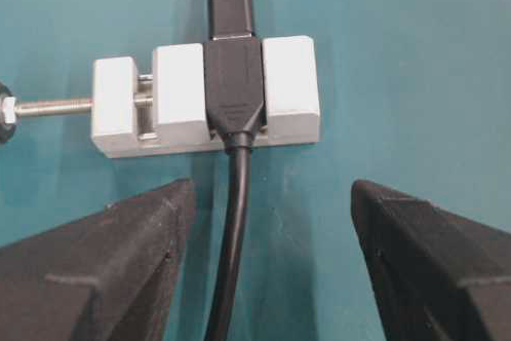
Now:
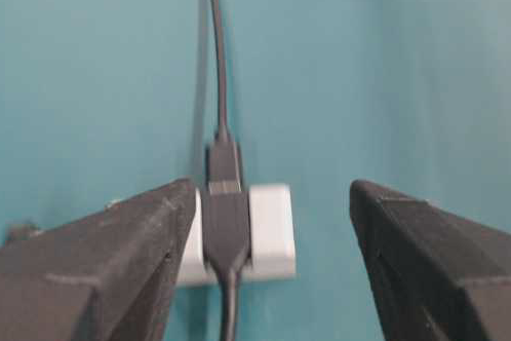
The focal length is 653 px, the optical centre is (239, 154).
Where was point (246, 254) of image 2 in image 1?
[260, 117]
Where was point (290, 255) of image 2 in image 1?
[314, 115]
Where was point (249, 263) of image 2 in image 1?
[264, 128]
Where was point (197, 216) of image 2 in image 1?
[199, 71]
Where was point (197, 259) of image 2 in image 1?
[201, 125]
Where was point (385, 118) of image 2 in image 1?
out of view
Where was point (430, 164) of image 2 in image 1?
[481, 12]
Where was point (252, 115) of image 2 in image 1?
out of view
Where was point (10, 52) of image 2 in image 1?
out of view
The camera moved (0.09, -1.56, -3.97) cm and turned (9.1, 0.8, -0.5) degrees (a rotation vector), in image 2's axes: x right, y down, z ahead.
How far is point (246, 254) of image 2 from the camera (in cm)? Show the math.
Match in image 1: (260, 117)
Lens distortion: small
Without the rotation = (260, 117) rotated by (-9.1, -0.8, 0.5) degrees = (251, 221)
Disparity in y = 221 - 254 = -33 px
Pixels from centre = 221 - 154 = 67 px
Depth = (focal length * move down - pixels from centre * move ahead) / disparity = (653 * (-1.56) - 67 * (-3.97)) / (-33) = (-1018.68 - (-265.99)) / (-33) = -752.69 / (-33) = 22.8 cm
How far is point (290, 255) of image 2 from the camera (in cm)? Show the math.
Match in image 1: (314, 115)
Lens distortion: small
Without the rotation = (314, 115) rotated by (-9.1, -0.8, 0.5) degrees = (305, 220)
Disparity in y = 220 - 255 = -35 px
Pixels from centre = 220 - 154 = 66 px
Depth = (focal length * move down - pixels from centre * move ahead) / disparity = (653 * (-1.56) - 66 * (-3.97)) / (-35) = (-1018.68 - (-262.02)) / (-35) = -756.66 / (-35) = 21.6 cm
